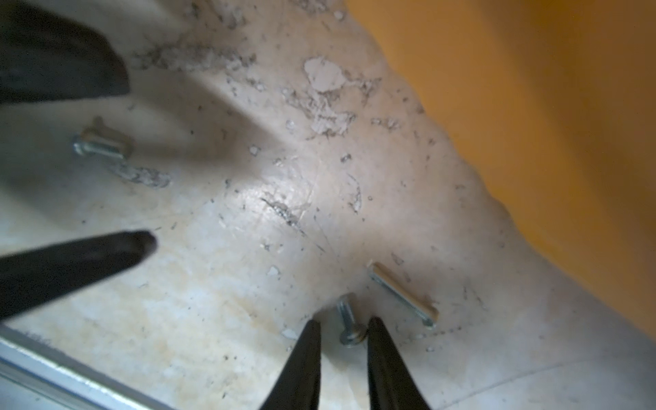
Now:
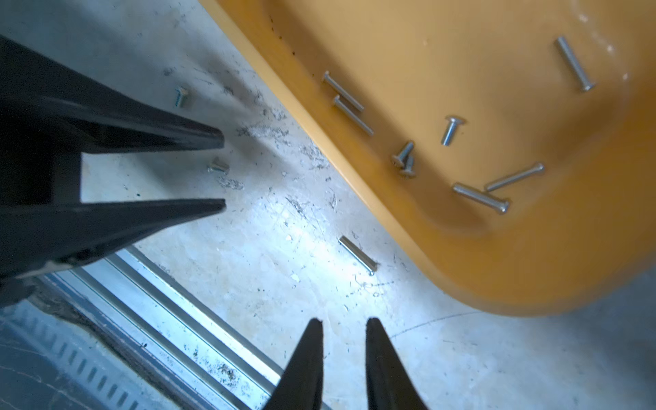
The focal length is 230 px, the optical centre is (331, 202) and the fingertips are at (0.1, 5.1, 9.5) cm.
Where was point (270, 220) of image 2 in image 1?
[234, 243]
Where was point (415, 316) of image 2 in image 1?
[490, 373]
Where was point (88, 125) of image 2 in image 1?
out of view
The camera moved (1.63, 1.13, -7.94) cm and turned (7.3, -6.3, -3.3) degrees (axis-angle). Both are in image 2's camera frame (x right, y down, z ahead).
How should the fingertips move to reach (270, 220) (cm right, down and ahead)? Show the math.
Match in image 1: (234, 243)
Lens distortion: small
With the camera's turn undone = (234, 243) rotated by (-7.3, 6.3, 3.3) degrees = (257, 267)
Shift in y = 267 − 220 = 47 px
Pixels from centre = 267 − 202 = 65 px
Depth = (focal length × move down − pixels from centre × move ahead) / shift = (230 × 1.13 − 65 × (-7.94)) / 47 = (259.9 − (-516.1)) / 47 = 776 / 47 = 16.5 cm
Right of the camera = (x − centre x) × depth / focal length = (270 − 331) × 16.5 / 230 = -4.4 cm
Down from the camera = (y − centre y) × depth / focal length = (220 − 202) × 16.5 / 230 = 1.3 cm
From the fingertips = (right, down, depth) − fingertips = (-4.4, 1.3, 16.5) − (0.1, 5.1, 9.5) = (-4.5, -3.8, 7.0) cm
Would closing now pinch that exact spot? no
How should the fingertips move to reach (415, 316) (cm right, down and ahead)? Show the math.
Match in image 1: (490, 373)
Lens distortion: small
With the camera's turn undone = (490, 373) rotated by (-7.3, 6.3, 3.3) degrees = (541, 456)
Shift in y = 456 − 316 = 140 px
Pixels from centre = 456 − 202 = 254 px
Depth = (focal length × move down − pixels from centre × move ahead) / shift = (230 × 1.13 − 254 × (-7.94)) / 140 = (259.9 − (-2016.76)) / 140 = 2276.66 / 140 = 16.3 cm
Right of the camera ≈ 6.0 cm
Down from the camera ≈ 7.5 cm
From the fingertips = (right, down, depth) − fingertips = (6.0, 7.5, 16.3) − (0.1, 5.1, 9.5) = (5.9, 2.4, 6.8) cm
Would closing now pinch that exact spot? no
